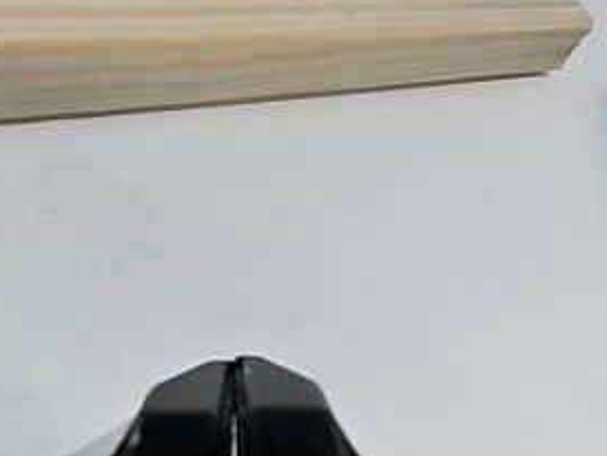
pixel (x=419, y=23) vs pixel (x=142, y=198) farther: pixel (x=419, y=23)
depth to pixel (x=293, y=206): 15.4 cm
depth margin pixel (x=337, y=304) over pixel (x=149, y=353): 2.5 cm
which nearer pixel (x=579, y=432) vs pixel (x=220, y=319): pixel (x=220, y=319)
